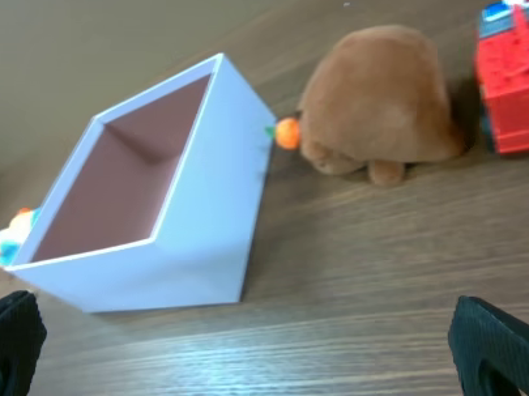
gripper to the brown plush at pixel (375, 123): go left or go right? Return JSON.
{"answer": "right"}
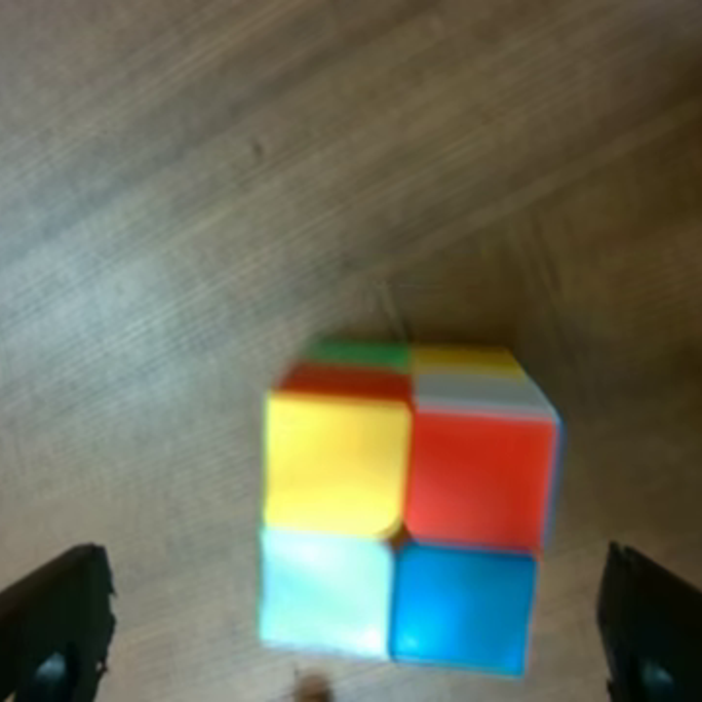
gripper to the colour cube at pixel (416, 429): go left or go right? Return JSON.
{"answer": "right"}
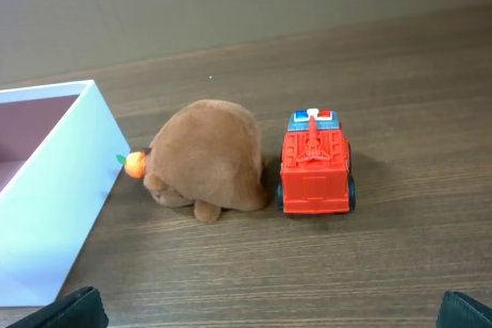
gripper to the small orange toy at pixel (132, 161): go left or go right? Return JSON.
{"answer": "left"}
